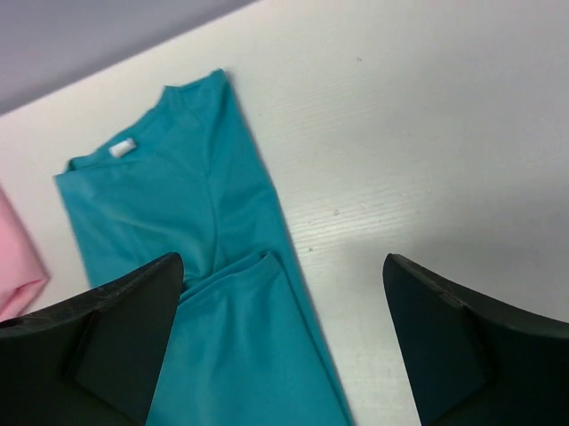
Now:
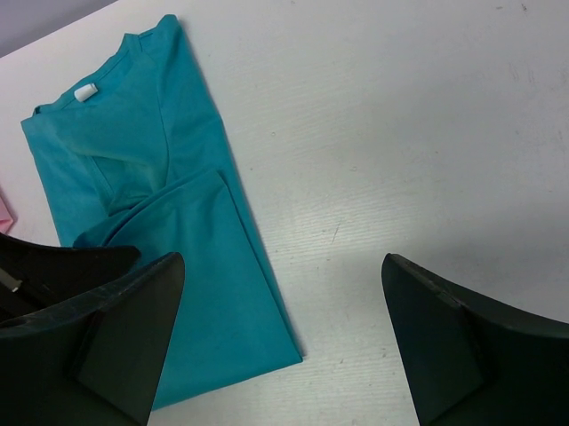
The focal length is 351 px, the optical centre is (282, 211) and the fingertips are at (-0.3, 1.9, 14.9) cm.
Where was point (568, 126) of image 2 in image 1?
out of view
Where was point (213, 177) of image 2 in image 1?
[270, 263]
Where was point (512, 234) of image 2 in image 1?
out of view
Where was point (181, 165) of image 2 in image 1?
[231, 241]
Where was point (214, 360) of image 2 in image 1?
out of view
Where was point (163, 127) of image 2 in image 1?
[210, 198]
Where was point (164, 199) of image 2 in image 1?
[214, 286]
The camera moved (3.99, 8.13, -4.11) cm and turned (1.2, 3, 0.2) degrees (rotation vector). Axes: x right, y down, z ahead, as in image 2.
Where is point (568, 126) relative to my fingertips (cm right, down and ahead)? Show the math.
In image 1: out of view, so can't triangulate
Depth: about 25.5 cm
Right of the camera: about 21.1 cm
Down from the camera: about -6.3 cm
From the fingertips = (right, down, depth) - fingertips = (21.1, -6.3, 25.5) - (-0.3, 1.9, 14.9) = (21.4, -8.2, 10.6) cm
If I closed now, would that point be between the fingertips? no
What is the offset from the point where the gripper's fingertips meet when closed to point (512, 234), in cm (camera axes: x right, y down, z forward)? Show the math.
In image 1: out of view, so can't triangulate
Depth: about 26.3 cm
Right of the camera: about 17.4 cm
Down from the camera: about 1.7 cm
From the fingertips = (right, down, depth) - fingertips = (17.4, 1.7, 26.3) - (-0.3, 1.9, 14.9) = (17.7, -0.2, 11.4) cm
If I closed now, would that point be between the fingertips? no
